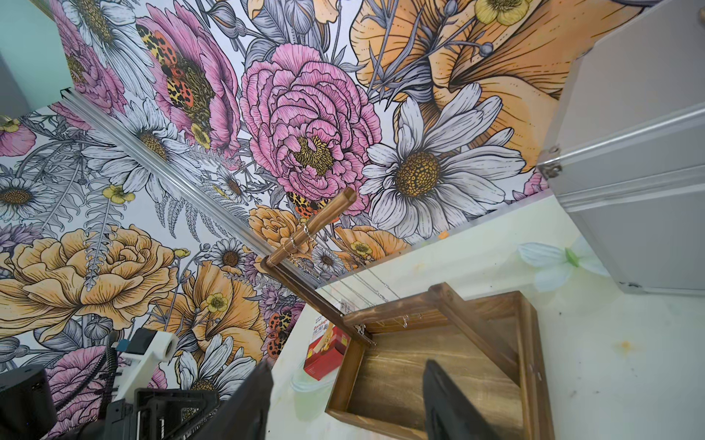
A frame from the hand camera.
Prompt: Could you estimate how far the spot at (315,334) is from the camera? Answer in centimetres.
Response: 58 cm

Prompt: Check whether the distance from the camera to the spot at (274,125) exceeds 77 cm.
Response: nope

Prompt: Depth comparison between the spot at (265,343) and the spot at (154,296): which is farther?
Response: the spot at (265,343)

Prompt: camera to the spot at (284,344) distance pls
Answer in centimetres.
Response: 87 cm

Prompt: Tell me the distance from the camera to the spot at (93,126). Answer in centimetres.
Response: 76 cm

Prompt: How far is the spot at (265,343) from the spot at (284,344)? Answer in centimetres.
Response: 7 cm

